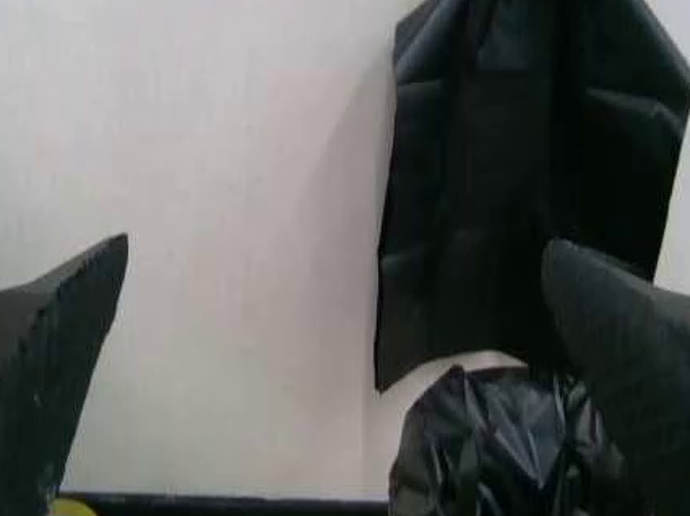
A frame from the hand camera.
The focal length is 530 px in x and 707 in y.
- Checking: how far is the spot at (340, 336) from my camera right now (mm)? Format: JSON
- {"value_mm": 605}
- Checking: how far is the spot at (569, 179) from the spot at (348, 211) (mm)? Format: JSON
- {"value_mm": 222}
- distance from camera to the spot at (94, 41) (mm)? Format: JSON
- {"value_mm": 483}
